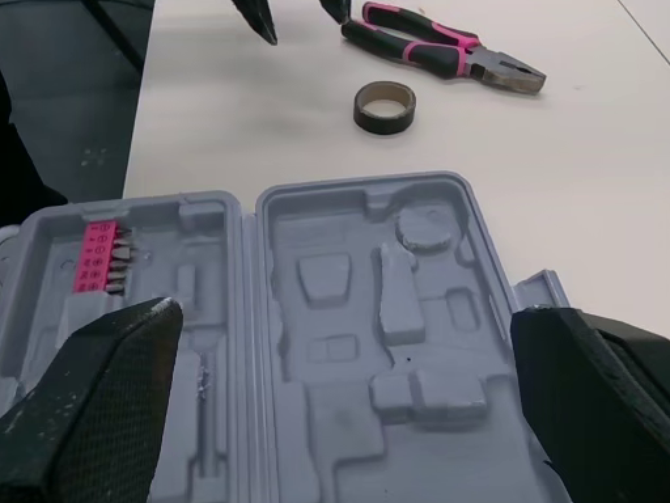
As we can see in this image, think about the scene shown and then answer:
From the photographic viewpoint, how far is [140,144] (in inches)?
13.50

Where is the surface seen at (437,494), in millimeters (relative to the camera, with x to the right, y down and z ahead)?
(42, 99, 206)

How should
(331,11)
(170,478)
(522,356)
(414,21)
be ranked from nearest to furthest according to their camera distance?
(522,356) → (170,478) → (331,11) → (414,21)

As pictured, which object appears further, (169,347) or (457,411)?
(457,411)

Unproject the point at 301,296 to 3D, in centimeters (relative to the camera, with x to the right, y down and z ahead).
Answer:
(-1.7, 2.3, 26.2)

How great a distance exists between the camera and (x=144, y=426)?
0.077 m

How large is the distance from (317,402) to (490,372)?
80 mm

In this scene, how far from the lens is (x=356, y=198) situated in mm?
291

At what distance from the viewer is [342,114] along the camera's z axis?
36.6 cm

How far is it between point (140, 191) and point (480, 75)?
250mm

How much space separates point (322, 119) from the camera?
0.363m

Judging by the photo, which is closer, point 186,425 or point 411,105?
point 186,425

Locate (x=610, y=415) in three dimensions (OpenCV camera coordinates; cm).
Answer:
(3.6, 2.2, 6.7)

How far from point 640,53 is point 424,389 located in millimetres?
356

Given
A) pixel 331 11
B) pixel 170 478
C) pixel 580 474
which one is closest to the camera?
pixel 580 474

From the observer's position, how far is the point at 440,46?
1.246 feet

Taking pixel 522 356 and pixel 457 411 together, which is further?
pixel 457 411

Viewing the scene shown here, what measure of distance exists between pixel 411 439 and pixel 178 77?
310mm

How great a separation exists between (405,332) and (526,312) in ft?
0.485

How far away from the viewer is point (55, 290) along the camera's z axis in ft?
0.861

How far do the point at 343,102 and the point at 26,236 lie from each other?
22.3 cm

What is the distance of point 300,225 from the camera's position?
292 millimetres

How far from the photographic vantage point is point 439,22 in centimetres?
42.7
